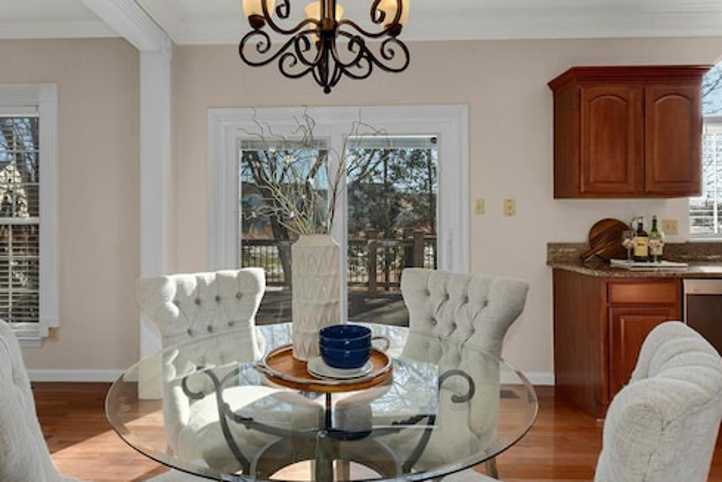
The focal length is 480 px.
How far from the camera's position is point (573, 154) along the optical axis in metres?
3.20

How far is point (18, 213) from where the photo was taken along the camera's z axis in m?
3.41

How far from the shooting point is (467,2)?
317cm

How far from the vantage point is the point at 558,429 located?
9.30 feet

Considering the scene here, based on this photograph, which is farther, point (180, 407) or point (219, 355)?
point (219, 355)

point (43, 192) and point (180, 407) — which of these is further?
point (43, 192)

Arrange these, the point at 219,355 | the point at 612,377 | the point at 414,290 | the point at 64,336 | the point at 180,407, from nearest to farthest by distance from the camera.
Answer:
1. the point at 180,407
2. the point at 219,355
3. the point at 414,290
4. the point at 612,377
5. the point at 64,336

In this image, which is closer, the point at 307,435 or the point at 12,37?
the point at 307,435

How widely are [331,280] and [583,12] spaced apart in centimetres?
294

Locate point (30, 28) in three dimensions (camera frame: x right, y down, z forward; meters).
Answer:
(-2.39, -1.53, 3.28)

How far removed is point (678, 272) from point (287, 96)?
106 inches

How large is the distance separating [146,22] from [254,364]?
2365 mm

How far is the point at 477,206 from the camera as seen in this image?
11.4 feet

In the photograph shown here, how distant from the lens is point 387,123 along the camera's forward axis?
3450 mm

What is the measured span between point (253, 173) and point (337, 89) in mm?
858

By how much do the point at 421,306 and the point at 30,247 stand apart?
9.69ft

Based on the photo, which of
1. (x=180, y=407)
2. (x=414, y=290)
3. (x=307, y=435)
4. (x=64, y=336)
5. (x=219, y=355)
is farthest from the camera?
(x=64, y=336)

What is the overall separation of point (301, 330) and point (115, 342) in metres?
2.50

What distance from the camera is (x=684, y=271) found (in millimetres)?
2945

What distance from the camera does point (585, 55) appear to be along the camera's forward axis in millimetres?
3461

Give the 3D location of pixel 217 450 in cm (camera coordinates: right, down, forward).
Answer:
(-33, 48, 111)

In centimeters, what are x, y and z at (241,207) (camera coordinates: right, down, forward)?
(-88, -25, 349)

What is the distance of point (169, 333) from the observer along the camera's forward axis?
80.5 inches
